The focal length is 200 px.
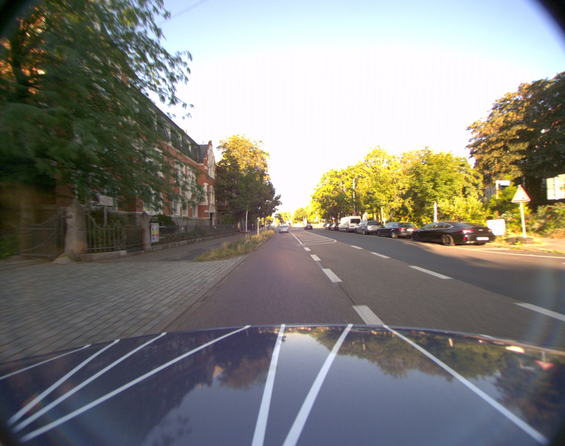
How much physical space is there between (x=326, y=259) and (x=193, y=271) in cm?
496

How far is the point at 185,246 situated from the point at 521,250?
17826 millimetres

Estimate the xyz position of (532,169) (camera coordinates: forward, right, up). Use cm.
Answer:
(2288, 2867, 638)

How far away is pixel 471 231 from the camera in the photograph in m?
10.2

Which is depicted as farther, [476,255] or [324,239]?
[324,239]

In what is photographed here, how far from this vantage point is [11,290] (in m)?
4.69

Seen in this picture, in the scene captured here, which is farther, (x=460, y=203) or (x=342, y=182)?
(x=342, y=182)

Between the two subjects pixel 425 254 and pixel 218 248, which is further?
pixel 218 248

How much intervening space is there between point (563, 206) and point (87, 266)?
2333 cm

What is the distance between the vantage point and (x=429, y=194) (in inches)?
657

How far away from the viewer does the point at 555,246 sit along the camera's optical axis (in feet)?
28.3

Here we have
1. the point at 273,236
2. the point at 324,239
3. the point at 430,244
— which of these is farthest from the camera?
the point at 273,236

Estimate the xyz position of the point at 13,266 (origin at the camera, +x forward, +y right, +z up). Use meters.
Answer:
(6.96, -9.49, -1.46)

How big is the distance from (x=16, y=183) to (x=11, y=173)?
2461mm

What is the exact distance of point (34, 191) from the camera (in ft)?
29.5

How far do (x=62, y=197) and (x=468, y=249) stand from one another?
71.5ft

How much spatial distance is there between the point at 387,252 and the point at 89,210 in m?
16.2

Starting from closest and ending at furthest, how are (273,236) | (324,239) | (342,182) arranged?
(324,239), (273,236), (342,182)

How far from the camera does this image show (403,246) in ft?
34.9

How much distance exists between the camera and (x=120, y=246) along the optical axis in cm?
836

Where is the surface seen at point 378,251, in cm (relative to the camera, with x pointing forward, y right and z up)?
(936, 446, -122)

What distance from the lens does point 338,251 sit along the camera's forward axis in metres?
9.59

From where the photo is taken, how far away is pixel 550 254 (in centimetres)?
768
